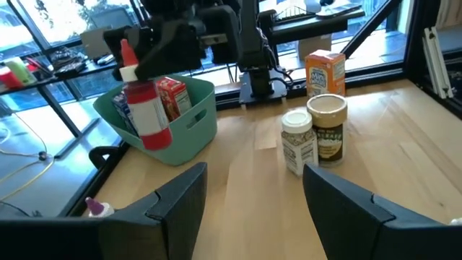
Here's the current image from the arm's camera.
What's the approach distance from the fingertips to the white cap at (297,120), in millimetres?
About 236 millimetres
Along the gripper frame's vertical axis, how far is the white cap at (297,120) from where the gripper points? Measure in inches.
Down 1.8 inches
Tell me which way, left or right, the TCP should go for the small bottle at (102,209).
Left
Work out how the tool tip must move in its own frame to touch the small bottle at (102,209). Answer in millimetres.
Left 182 millimetres, down 143 millimetres, forward 153 millimetres
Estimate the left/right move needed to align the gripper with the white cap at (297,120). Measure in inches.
Right 3.3 inches
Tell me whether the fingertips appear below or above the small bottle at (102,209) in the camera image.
Above
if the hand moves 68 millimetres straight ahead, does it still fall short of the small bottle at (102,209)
Yes
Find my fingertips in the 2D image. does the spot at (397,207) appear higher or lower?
Lower
